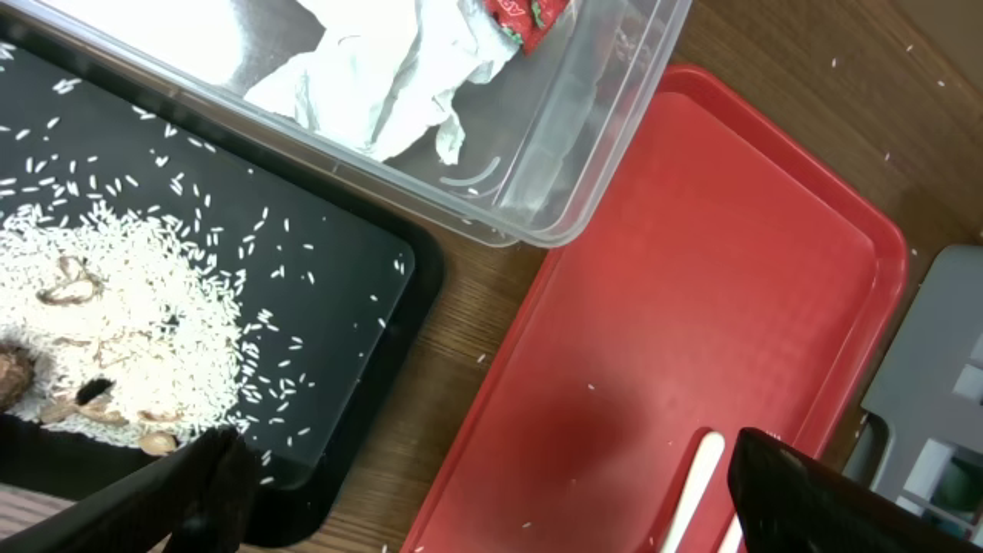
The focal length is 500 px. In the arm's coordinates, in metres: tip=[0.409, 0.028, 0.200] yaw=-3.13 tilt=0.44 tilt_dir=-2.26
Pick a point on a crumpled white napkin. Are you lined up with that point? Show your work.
Crumpled white napkin: at (384, 85)
Spot straight below the gripper: (387, 292)
Error right in the picture ~ -0.004 m
Error up in the picture ~ 0.109 m
Picture right, in the arm's axes = (cos(yaw), sin(yaw)) = (cos(-3.13), sin(-3.13)) = (-1.000, -0.012)
Picture up, in the arm's axes = (-sin(yaw), cos(yaw)) = (0.012, -1.000)
Move = error right * picture right + error up * picture up = -0.004 * (-1.000, -0.012) + 0.109 * (0.012, -1.000) = (0.005, -0.109) m
New position = tip + move = (0.409, 0.028) + (0.005, -0.109) = (0.414, -0.081) m
Length of the move = sqrt(0.005**2 + (-0.109)**2) = 0.109 m
Lined up (within 0.02 m)? 0.109 >= 0.02, so no
